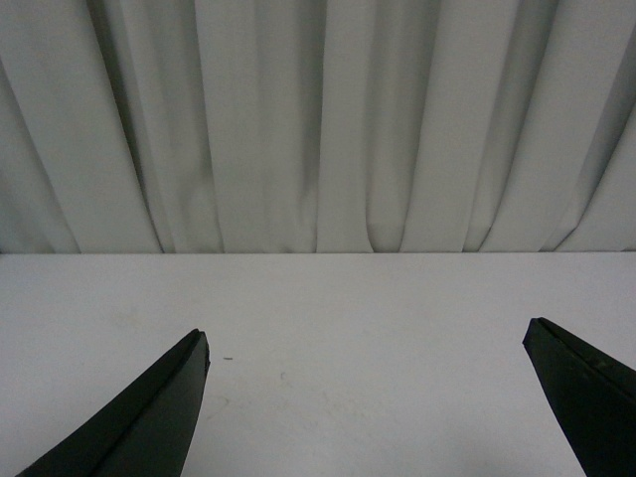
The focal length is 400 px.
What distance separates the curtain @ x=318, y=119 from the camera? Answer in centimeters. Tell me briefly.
Around 50.7 centimetres.
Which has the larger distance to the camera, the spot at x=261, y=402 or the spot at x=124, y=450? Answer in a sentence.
The spot at x=261, y=402 sits farther back.
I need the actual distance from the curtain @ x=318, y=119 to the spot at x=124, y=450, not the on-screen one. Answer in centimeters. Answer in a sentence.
I get 48.3 centimetres.
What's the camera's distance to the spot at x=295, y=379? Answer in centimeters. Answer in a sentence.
Its depth is about 41.8 centimetres.
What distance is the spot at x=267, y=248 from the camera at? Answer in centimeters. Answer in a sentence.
I'd say 63.1 centimetres.
